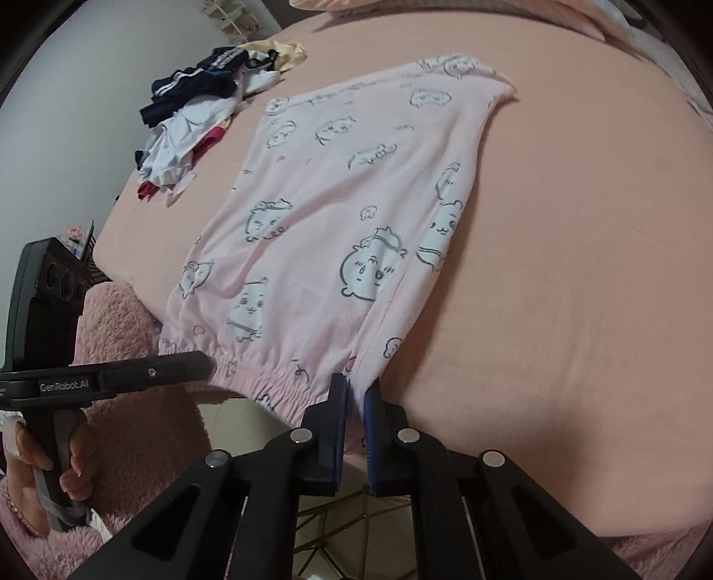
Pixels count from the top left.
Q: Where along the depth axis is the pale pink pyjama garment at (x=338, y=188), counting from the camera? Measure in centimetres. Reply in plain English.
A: 17.5 cm.
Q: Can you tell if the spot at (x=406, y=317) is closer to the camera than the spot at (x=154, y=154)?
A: yes
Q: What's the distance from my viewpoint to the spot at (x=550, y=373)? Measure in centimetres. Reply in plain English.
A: The camera is 11.0 cm from the spot at (x=550, y=373).
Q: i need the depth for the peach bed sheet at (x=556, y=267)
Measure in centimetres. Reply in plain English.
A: About 12.4 cm.
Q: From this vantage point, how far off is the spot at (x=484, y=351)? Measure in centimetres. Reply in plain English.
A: About 12.8 cm.
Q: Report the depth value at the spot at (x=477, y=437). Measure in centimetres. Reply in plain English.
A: Estimated at 11.5 cm.
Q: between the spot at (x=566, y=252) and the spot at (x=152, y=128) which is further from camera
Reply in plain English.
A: The spot at (x=152, y=128), I'd say.
